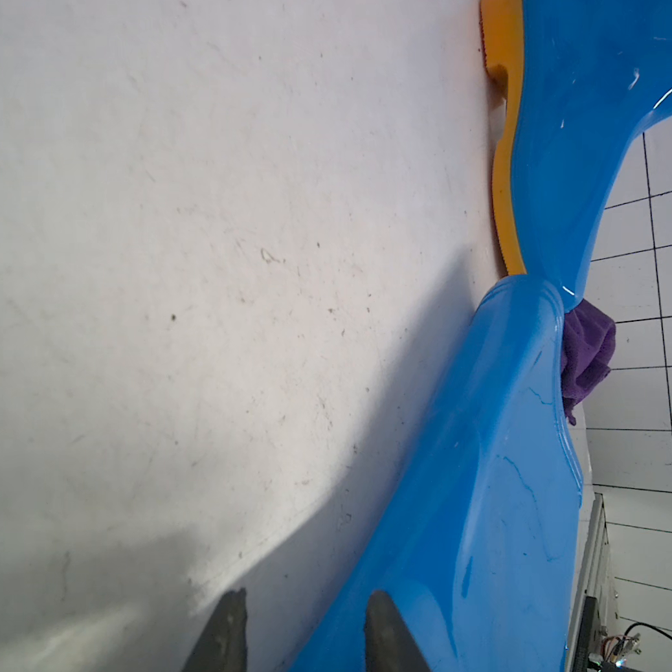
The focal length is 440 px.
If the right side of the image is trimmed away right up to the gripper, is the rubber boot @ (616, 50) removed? yes
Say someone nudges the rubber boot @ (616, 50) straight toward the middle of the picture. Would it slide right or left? left
